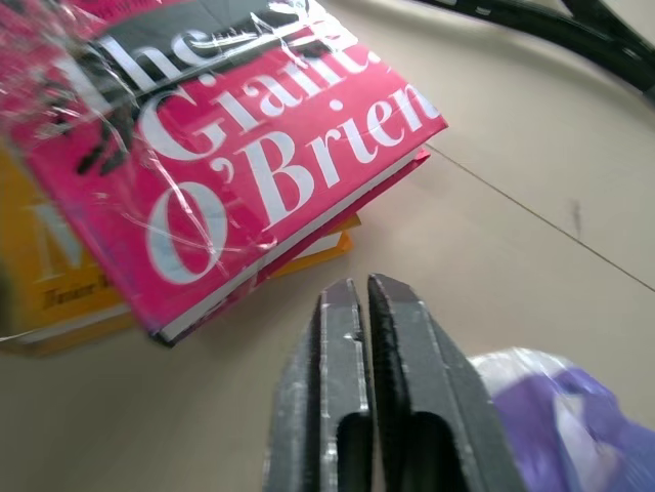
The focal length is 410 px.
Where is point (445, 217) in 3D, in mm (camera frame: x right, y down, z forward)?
(68, -15, 222)

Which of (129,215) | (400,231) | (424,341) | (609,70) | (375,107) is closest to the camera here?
(424,341)

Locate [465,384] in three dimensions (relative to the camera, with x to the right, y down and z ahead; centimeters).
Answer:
(2.3, 2.2, 6.4)

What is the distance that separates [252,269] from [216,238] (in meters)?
0.01

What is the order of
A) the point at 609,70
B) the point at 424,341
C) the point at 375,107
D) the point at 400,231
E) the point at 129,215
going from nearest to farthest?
the point at 424,341 < the point at 129,215 < the point at 375,107 < the point at 400,231 < the point at 609,70

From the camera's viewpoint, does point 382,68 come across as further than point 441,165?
No

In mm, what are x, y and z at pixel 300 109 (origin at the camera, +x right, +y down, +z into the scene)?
(-9, -54, 160)

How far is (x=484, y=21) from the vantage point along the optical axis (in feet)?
0.92

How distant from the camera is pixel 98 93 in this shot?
144 millimetres

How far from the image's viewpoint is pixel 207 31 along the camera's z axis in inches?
6.48

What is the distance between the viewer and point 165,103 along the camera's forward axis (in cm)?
14.7

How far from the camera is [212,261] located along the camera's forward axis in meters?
0.13

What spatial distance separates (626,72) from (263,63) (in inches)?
10.50

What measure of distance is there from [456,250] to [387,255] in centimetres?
3.9

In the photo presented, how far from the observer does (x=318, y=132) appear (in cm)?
15.8

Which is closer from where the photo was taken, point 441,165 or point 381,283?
point 381,283

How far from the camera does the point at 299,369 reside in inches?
2.65

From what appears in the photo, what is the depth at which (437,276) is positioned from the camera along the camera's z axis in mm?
207

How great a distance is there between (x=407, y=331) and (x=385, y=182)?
10.8cm

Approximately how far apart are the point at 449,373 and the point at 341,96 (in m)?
0.13

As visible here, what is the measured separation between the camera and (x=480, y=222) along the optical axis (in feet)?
0.74

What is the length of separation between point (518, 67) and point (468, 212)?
13.9 cm

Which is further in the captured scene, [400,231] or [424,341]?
[400,231]
